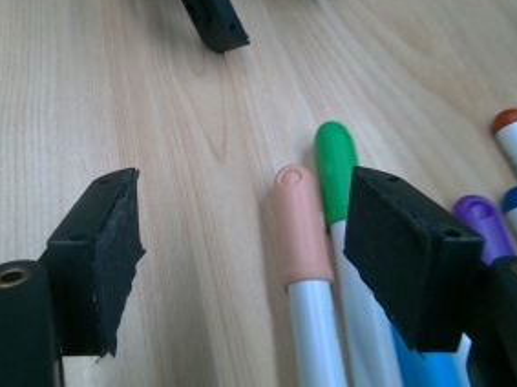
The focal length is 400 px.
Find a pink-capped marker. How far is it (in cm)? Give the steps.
Position in the image: (307, 274)
Edges: (284, 280), (331, 273)
Apparent size = √((331 − 284)² + (280 − 273)²) = 48 px
Actual size ≈ 1.6 cm
Depth = focal length × actual size ÷ apparent size = 400 × 1.6 ÷ 48 = 13.3 cm
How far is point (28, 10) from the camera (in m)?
0.206
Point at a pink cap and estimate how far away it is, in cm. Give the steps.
Position in the image: (296, 201)
Edges: (278, 227), (322, 221)
Apparent size = √((322 − 278)² + (227 − 221)²) = 44 px
Actual size ≈ 1.6 cm
Depth = focal length × actual size ÷ apparent size = 400 × 1.6 ÷ 44 = 14.5 cm
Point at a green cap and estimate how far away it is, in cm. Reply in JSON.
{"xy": [335, 148], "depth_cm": 16.3}
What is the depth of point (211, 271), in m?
0.148
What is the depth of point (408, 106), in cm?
19.6
